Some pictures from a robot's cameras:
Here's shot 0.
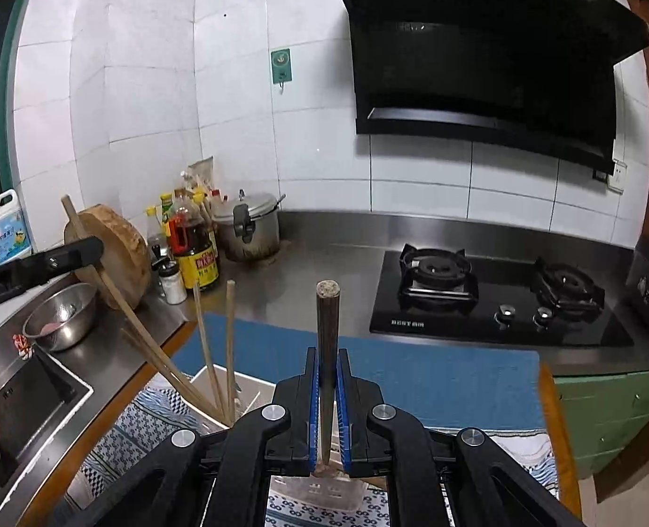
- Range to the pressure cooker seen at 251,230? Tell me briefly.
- The pressure cooker seen at 251,230 sits about 31.2 inches away.
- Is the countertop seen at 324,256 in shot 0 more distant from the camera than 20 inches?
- yep
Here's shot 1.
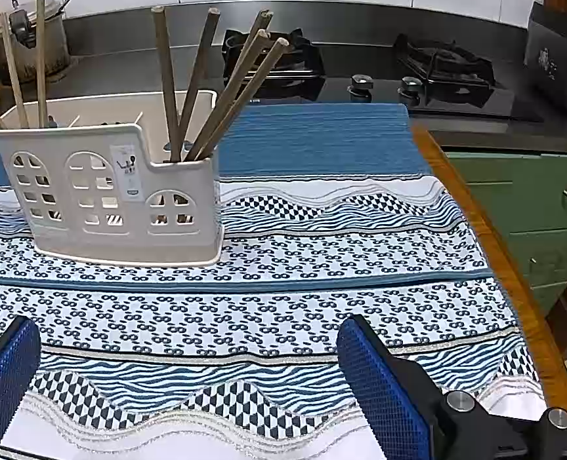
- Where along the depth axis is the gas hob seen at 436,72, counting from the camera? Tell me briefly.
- I'd say 32.8 inches.
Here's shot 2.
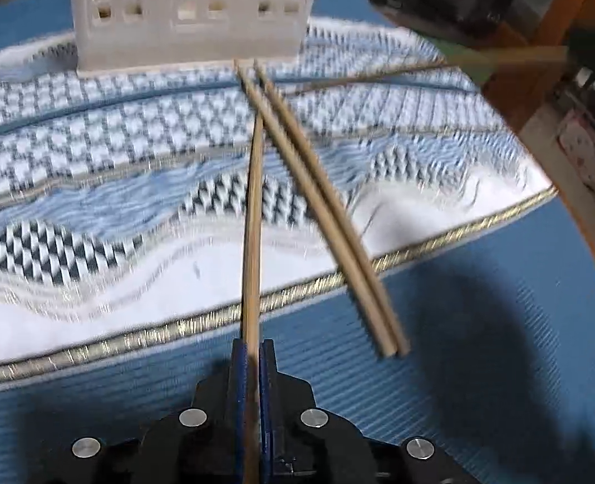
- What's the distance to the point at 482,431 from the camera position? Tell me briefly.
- Roughly 6.0 inches from the viewpoint.
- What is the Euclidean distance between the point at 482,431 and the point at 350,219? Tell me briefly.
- Best guess: 5.8 inches.
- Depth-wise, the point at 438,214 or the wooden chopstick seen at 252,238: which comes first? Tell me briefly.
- The wooden chopstick seen at 252,238, I think.
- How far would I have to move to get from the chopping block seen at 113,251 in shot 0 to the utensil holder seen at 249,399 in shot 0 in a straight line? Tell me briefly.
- roughly 22.5 inches
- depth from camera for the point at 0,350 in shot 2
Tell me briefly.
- Looks like 4.1 inches.
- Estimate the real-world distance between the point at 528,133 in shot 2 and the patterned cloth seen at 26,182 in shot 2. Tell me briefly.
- Looks like 70.7 inches.
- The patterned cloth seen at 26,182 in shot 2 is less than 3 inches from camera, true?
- nope
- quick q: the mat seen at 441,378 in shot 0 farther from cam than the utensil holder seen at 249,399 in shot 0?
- yep
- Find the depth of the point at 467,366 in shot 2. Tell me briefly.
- I'd say 6.8 inches.
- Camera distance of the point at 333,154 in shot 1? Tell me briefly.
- It's about 20.3 inches away.
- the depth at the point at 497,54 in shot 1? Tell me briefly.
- Approximately 42.1 inches.
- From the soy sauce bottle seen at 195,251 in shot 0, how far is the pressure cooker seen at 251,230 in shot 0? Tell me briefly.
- Around 6.6 inches, point to point.
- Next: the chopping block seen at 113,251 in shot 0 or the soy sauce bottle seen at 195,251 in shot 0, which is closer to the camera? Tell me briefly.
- The chopping block is nearer the lens.
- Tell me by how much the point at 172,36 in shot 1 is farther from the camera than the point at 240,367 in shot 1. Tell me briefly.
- Roughly 26.6 inches farther from the camera.
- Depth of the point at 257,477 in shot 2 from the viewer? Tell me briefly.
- That's 4.0 inches.
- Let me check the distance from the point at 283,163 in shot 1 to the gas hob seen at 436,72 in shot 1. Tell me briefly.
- The distance is about 22.1 inches.
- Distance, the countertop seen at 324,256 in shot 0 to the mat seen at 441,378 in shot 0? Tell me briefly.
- It comes to 23.5 inches.
